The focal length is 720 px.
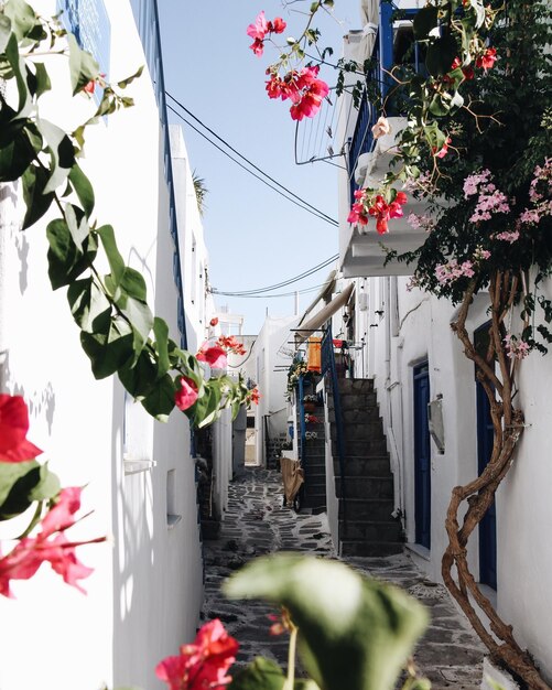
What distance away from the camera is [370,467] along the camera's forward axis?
411 inches

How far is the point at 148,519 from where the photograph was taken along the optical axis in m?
3.69

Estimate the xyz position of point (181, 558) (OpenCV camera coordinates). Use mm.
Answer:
(-671, 1509, 5070)

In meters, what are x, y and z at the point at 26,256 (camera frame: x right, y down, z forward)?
(-0.61, -0.22, 1.77)

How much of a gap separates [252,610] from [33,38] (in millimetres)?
6442

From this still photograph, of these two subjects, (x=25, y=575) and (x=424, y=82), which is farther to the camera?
(x=424, y=82)

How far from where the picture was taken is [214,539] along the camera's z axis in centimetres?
1080

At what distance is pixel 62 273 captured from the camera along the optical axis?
1419 mm

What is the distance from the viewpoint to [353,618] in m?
0.45

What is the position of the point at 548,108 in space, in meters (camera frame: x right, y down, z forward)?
(1.48, -1.28, 3.89)

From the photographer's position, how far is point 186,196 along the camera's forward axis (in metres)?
10.1

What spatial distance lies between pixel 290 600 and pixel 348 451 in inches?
417

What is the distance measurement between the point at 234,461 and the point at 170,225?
64.4 feet

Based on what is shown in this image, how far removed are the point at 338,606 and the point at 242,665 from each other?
16.9ft

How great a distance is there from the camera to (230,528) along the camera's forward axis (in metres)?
12.0

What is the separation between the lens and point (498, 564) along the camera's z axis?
16.8ft

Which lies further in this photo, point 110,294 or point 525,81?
point 525,81

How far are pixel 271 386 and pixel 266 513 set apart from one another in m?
17.7

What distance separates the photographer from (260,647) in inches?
221

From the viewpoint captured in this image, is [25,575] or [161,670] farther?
[25,575]

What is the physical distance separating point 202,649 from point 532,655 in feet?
14.7

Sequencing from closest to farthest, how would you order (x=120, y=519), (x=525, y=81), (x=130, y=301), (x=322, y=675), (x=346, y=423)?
(x=322, y=675), (x=130, y=301), (x=120, y=519), (x=525, y=81), (x=346, y=423)

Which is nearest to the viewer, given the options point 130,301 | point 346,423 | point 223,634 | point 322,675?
point 322,675
